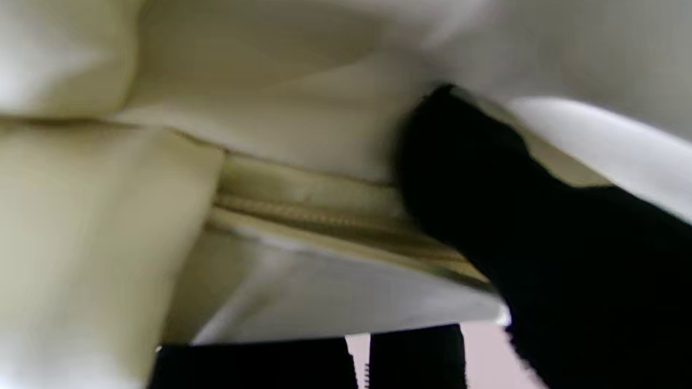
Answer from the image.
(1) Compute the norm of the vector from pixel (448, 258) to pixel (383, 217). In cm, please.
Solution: approximately 1.9 centimetres
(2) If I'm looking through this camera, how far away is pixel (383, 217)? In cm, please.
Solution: approximately 10.0 centimetres
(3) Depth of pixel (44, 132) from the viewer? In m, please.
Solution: approximately 0.079 metres
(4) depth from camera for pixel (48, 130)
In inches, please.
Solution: approximately 3.1 inches
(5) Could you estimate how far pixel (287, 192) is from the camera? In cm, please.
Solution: approximately 9.4 centimetres
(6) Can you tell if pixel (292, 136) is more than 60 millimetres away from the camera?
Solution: yep
